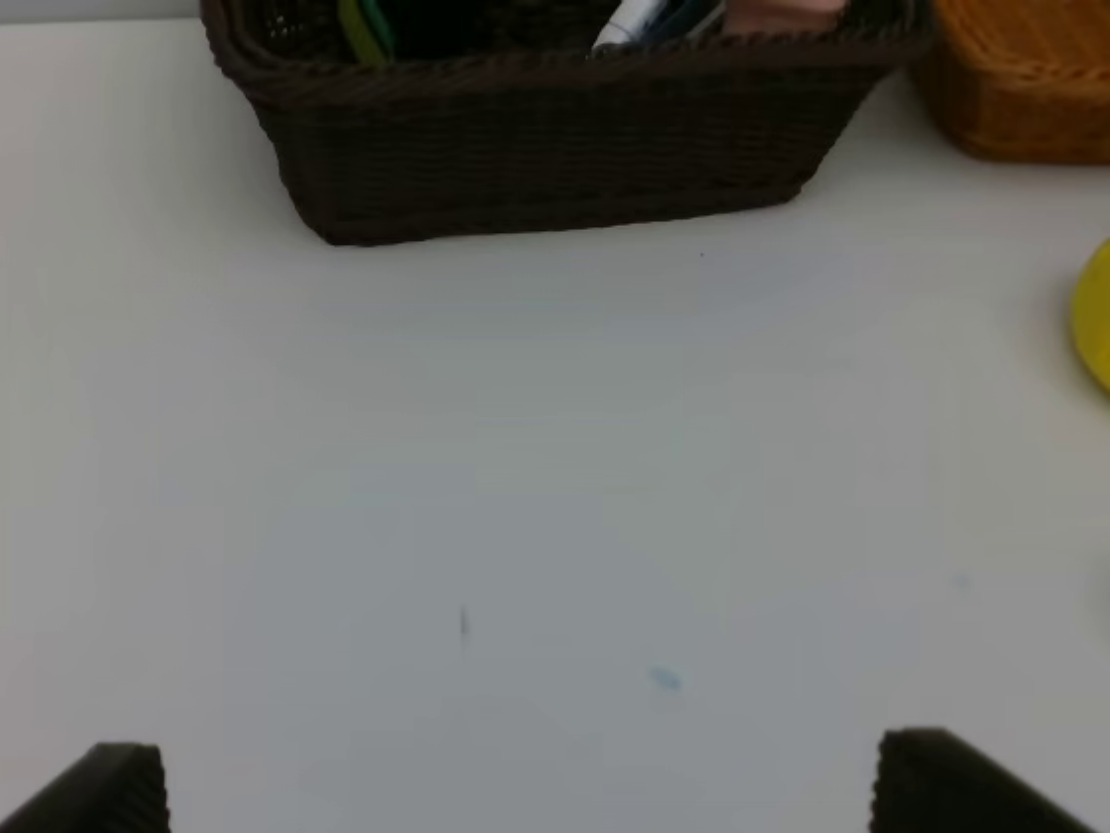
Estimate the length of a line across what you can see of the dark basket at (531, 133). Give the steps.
Actual size ≈ 25.1 cm
Opposite edges: (262, 122), (845, 122)
Size in the image = 845 − 262 = 583 px
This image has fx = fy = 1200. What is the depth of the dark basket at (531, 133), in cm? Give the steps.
Depth = focal length × actual size ÷ size in the image = 1200 × 25.1 ÷ 583 = 51.7 cm
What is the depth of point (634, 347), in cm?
52.0
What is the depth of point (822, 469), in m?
0.483
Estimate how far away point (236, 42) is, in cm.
46.8
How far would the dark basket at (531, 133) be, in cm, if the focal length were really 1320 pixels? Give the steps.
Depth = focal length × actual size ÷ size in the image = 1320 × 25.1 ÷ 583 = 56.8 cm
